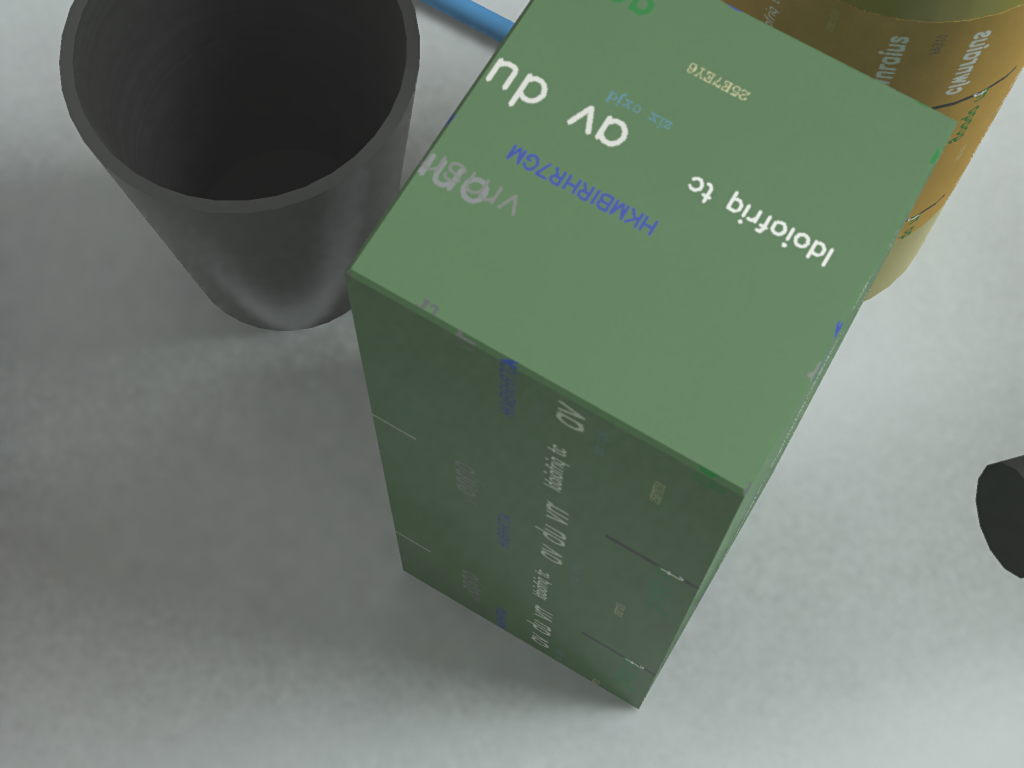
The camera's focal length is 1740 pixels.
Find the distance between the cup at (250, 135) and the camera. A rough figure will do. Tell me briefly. The range from the camera to the cup at (250, 135) is 48 cm.
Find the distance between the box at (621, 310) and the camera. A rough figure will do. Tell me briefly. The range from the camera to the box at (621, 310) is 26 cm.
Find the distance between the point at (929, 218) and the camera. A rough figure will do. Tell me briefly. The range from the camera to the point at (929, 218) is 44 cm.
